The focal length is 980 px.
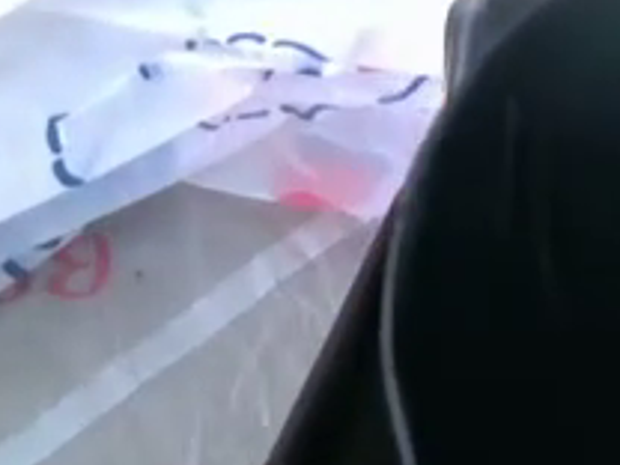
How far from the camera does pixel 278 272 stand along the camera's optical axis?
246 mm

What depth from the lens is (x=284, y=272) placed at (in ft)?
0.81

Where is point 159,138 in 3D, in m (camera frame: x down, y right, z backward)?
(-0.019, -0.029, -0.214)

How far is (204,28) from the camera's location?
0.19 metres

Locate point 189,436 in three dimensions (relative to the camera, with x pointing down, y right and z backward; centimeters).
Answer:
(4.7, -2.6, -23.3)

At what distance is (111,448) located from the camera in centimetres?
23.5

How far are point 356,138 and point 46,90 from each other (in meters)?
0.06

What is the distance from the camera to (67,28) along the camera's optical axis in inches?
7.41

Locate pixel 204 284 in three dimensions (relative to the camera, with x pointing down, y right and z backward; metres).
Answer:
(0.013, -0.024, -0.247)

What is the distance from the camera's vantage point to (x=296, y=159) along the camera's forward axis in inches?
8.99

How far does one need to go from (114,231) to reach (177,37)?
7.2 cm

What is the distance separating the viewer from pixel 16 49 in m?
0.19

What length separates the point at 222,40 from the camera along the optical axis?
0.635ft

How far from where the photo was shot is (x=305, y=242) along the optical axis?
248mm
